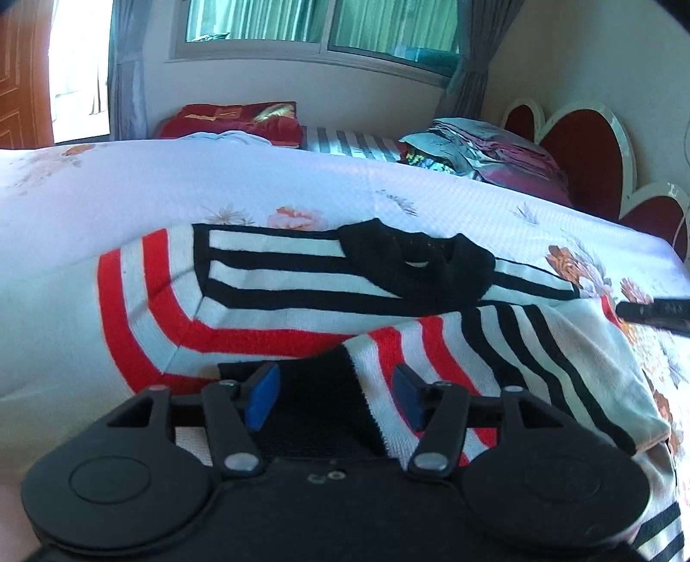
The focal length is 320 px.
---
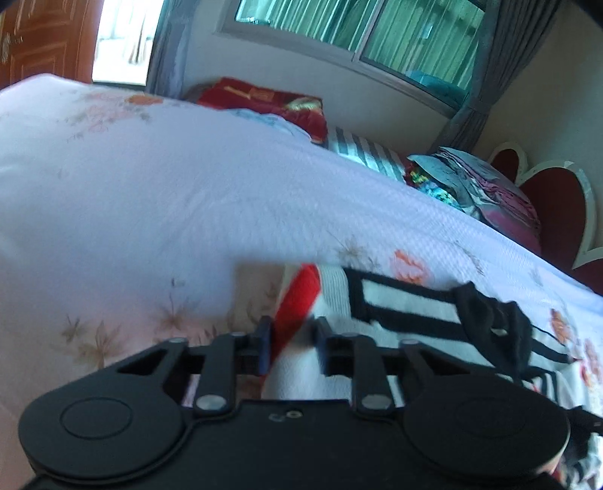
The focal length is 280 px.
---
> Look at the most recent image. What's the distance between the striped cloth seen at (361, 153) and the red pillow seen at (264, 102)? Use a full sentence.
Going straight from the striped cloth seen at (361, 153) to the red pillow seen at (264, 102) covers 54.1 centimetres.
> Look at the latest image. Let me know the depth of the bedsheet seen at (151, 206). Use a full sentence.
From the lens, the bedsheet seen at (151, 206) is about 19.5 centimetres away.
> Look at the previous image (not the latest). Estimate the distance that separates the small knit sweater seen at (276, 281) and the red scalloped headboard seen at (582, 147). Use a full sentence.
Going straight from the small knit sweater seen at (276, 281) to the red scalloped headboard seen at (582, 147) covers 150.0 centimetres.
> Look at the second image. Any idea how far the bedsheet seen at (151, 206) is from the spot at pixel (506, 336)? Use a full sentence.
The distance of the bedsheet seen at (151, 206) from the spot at pixel (506, 336) is about 35.3 centimetres.
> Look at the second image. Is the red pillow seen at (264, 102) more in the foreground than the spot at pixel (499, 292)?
No.
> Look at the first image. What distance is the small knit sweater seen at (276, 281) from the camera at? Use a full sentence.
In camera coordinates, the small knit sweater seen at (276, 281) has a depth of 22.6 centimetres.
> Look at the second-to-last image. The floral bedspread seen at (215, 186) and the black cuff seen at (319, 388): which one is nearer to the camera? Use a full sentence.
Between the floral bedspread seen at (215, 186) and the black cuff seen at (319, 388), the one more in the foreground is the black cuff.
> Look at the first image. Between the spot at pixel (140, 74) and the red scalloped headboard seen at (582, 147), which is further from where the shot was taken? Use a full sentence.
Between the red scalloped headboard seen at (582, 147) and the spot at pixel (140, 74), the one lying at greater depth is the spot at pixel (140, 74).
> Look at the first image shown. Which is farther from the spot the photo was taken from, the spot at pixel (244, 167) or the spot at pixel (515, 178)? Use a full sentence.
Of the spot at pixel (244, 167) and the spot at pixel (515, 178), the one with the larger depth is the spot at pixel (515, 178).
